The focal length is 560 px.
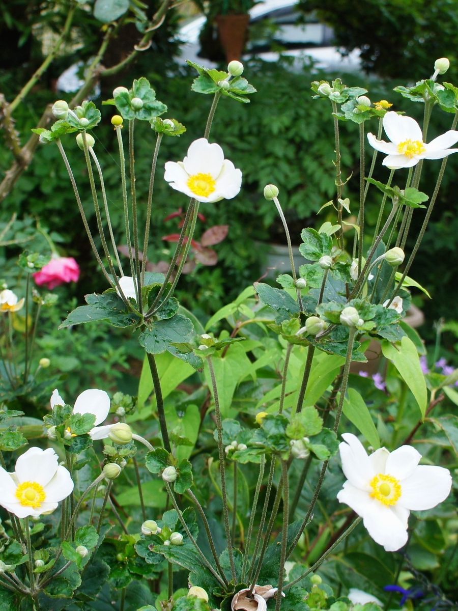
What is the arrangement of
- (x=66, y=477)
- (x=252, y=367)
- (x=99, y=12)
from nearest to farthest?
1. (x=66, y=477)
2. (x=252, y=367)
3. (x=99, y=12)

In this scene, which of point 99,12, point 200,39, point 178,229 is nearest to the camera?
point 99,12

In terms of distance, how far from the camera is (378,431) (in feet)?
2.61

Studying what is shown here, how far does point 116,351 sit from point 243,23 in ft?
5.23

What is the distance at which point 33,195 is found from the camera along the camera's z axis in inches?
83.8

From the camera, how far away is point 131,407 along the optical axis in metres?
0.58

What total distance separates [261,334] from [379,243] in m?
0.34

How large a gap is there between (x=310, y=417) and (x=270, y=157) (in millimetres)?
1823

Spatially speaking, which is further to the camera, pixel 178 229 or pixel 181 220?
pixel 178 229

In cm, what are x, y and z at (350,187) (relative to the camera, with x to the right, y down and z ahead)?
(53, -52, 246)

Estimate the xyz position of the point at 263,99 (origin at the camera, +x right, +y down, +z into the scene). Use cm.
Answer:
(13, -76, 209)

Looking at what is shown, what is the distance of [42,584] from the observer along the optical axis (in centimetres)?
44

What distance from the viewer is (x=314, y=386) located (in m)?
0.55

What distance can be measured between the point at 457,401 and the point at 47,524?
487mm

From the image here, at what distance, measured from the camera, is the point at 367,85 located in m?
2.19

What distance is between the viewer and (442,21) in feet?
8.15

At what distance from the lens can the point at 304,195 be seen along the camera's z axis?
6.75 ft

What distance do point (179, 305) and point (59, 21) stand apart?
1972 mm

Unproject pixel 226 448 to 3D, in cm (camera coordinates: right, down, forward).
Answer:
(0, 12, 47)

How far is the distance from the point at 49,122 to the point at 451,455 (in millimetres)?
1509

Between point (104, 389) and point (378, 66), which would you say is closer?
point (104, 389)

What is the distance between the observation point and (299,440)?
341 mm
